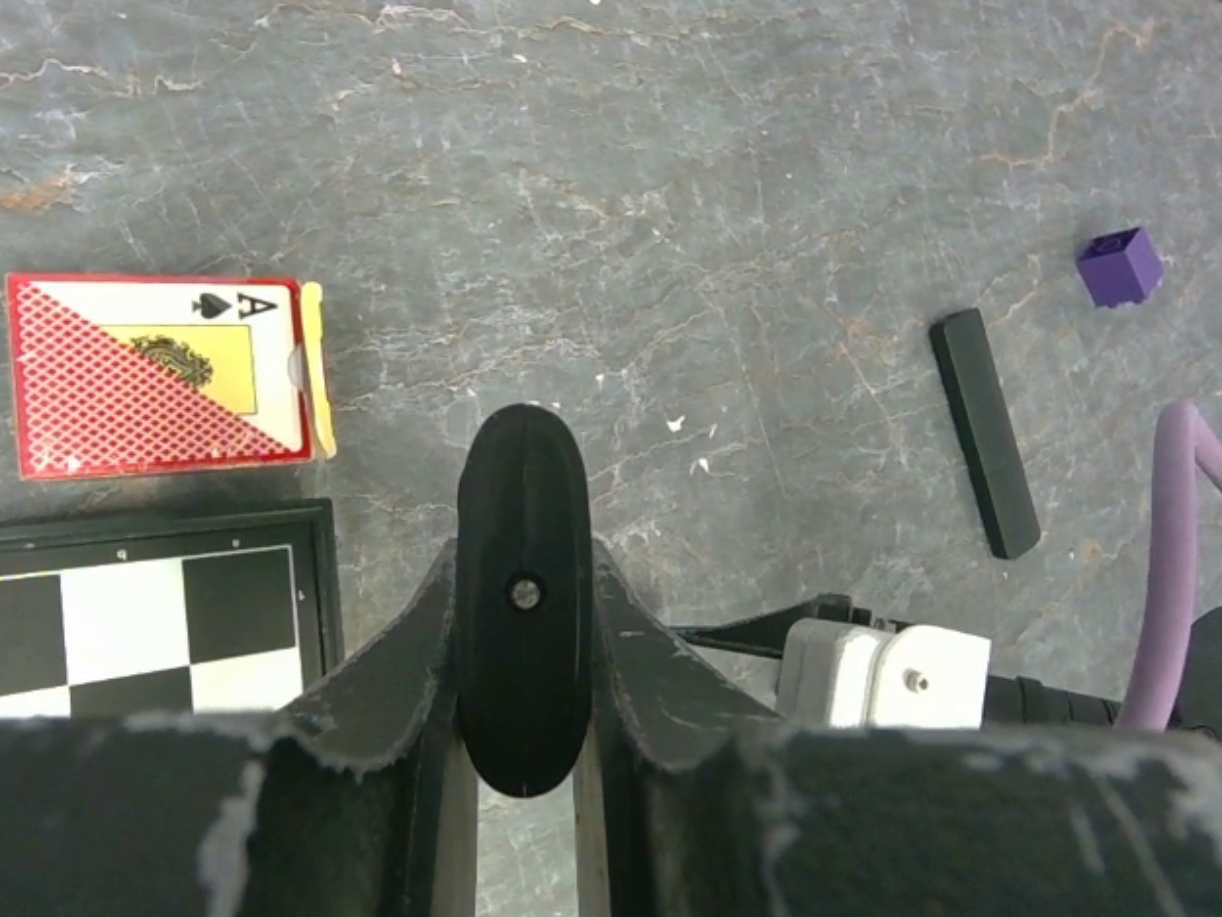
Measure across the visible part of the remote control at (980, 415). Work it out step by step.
True size ≈ 15.1 cm
Endpoints: (952, 315), (1019, 554)
Size in the image = √((1019 - 952)² + (554 - 315)²) = 248 px
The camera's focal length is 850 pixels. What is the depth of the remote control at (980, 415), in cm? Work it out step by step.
Depth = focal length × true size / size in the image = 850 × 15.1 / 248 = 51.8 cm
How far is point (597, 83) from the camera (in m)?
0.390
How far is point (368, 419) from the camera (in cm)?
33.1
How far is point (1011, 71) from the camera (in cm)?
54.7
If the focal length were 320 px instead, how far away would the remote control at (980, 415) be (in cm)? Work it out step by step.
Depth = focal length × true size / size in the image = 320 × 15.1 / 248 = 19.5 cm
